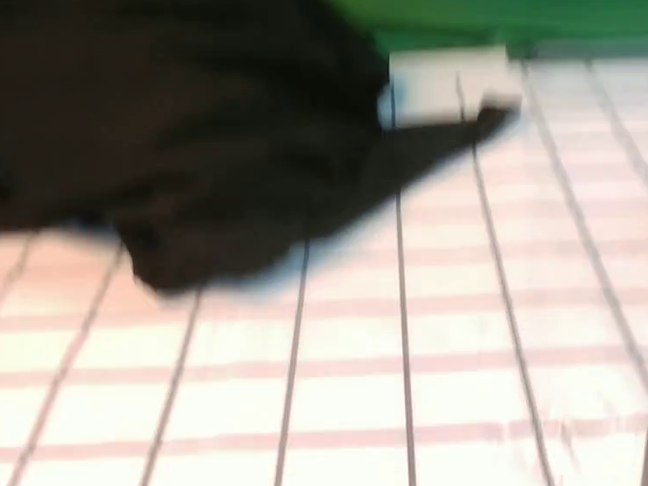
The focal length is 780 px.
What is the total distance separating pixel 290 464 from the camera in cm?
28.5

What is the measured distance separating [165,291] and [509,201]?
0.611ft

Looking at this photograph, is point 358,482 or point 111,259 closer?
point 358,482

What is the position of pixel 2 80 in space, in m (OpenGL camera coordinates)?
(-0.143, 0.073, -0.376)

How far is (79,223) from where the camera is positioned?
16.11 inches

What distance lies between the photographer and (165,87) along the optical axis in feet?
1.232

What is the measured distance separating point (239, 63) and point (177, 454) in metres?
0.200

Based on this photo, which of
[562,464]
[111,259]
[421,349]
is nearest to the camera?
[562,464]

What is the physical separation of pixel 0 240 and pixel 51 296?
0.207ft

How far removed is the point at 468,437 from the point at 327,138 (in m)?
0.180

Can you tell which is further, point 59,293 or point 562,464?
point 59,293

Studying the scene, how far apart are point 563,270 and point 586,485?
0.129 meters

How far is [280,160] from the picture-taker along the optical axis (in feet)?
1.241

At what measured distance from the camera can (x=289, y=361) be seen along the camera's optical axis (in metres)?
0.332

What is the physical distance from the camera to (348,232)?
1.349 feet

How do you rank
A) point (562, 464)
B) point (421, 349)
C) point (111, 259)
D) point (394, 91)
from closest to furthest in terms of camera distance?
point (562, 464)
point (421, 349)
point (111, 259)
point (394, 91)

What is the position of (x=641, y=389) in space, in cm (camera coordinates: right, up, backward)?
(12.4, -5.8, -29.7)

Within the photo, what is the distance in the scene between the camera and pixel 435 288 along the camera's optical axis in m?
0.365

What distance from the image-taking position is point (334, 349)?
0.336 metres

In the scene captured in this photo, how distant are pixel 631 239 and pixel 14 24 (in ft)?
1.042

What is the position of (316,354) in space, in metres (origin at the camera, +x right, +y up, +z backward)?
(-0.003, -0.047, -0.335)

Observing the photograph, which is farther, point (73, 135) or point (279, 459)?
point (73, 135)

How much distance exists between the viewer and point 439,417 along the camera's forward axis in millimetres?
297
